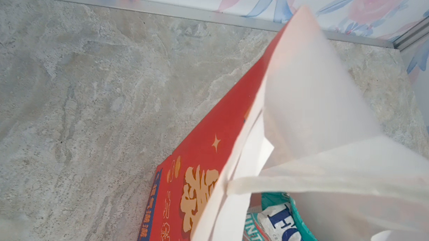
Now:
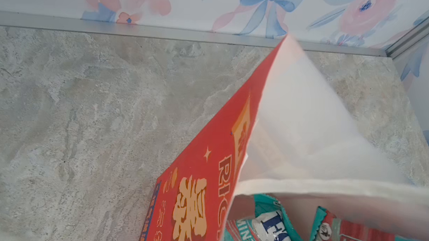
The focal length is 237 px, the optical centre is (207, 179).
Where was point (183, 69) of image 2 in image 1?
[188, 50]
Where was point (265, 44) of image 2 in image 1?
[273, 28]
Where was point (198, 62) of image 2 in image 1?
[204, 43]
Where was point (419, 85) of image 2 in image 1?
[425, 79]
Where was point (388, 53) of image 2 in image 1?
[395, 45]
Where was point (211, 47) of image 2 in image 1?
[217, 28]
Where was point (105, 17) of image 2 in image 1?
out of view
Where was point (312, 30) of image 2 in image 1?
[321, 16]
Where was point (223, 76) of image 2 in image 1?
[230, 59]
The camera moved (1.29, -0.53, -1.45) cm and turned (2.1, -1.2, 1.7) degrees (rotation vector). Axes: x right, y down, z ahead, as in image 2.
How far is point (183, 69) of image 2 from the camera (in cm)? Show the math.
Match in image 1: (188, 50)
Lens distortion: small, but non-square pixels can throw off triangulation
Depth by eye: about 41.1 cm
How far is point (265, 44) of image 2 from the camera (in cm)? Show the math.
Match in image 1: (273, 28)
Lens distortion: small, but non-square pixels can throw off triangulation
Depth by eye: about 51.6 cm
